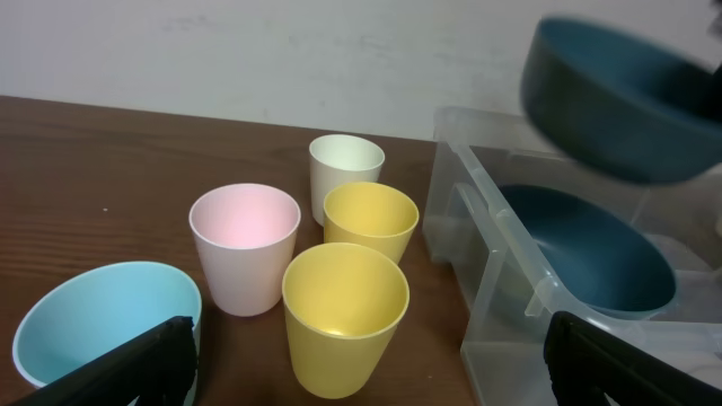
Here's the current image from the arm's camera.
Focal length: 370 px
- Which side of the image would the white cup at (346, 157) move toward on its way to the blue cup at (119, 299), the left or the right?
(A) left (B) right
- (A)
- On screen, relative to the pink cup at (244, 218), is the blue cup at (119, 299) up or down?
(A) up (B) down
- (B)
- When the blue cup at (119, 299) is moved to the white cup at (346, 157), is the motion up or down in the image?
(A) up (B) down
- (A)
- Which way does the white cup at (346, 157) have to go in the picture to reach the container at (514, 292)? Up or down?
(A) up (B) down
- (B)
